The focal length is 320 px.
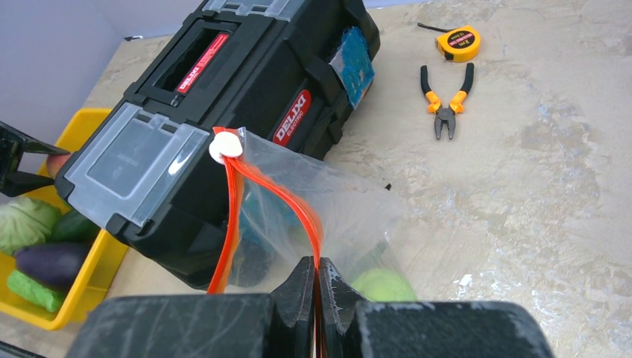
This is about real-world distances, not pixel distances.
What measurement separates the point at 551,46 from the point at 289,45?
1.321 feet

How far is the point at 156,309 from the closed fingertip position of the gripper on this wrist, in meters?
0.117

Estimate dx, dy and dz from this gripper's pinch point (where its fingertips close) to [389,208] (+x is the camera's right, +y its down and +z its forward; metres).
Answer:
(0.092, -0.002, 0.283)

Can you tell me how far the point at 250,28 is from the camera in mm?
355

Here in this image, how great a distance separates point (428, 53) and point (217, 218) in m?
0.434

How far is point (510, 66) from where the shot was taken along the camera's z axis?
1.575 feet

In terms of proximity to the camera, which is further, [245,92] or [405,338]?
[245,92]

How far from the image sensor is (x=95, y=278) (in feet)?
1.585

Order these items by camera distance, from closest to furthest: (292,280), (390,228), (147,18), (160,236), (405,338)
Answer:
(405,338), (292,280), (160,236), (390,228), (147,18)

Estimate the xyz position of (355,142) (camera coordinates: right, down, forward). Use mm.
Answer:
(53, -63, 499)

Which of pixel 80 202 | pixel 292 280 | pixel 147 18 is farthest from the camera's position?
pixel 147 18

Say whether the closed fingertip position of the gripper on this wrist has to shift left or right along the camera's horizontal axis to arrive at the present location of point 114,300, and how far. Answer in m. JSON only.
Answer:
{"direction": "left", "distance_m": 0.020}

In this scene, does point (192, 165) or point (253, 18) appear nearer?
point (192, 165)

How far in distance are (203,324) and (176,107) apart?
345 millimetres

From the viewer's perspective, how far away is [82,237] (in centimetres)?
53.5

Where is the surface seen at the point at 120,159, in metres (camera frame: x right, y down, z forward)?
(-0.201, -0.024, 0.321)

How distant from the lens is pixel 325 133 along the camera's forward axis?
449 millimetres

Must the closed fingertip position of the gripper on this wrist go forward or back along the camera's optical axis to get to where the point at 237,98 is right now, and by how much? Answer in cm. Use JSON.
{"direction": "forward", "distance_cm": 16.7}

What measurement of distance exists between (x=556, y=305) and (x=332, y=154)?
0.332m

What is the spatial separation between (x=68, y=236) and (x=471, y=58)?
2.334ft

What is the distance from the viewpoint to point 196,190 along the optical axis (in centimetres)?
29.4

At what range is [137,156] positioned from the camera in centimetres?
31.6

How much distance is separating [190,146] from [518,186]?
382mm

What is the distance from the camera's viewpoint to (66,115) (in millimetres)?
764

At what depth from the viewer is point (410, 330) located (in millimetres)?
32

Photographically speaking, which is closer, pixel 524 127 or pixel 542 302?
pixel 542 302

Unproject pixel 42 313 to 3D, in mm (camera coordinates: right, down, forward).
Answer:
(-410, 191, 469)
